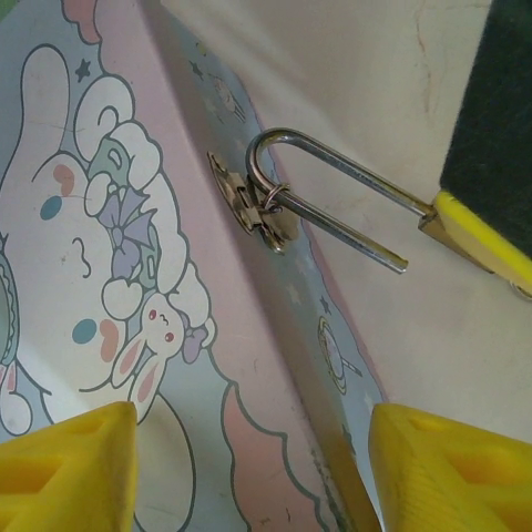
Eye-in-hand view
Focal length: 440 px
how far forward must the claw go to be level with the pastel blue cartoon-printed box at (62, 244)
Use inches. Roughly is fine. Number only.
1

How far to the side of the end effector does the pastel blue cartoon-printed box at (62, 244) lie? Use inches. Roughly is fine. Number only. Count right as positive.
-2

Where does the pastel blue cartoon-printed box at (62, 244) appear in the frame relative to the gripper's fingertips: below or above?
above

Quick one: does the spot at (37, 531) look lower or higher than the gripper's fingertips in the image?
lower

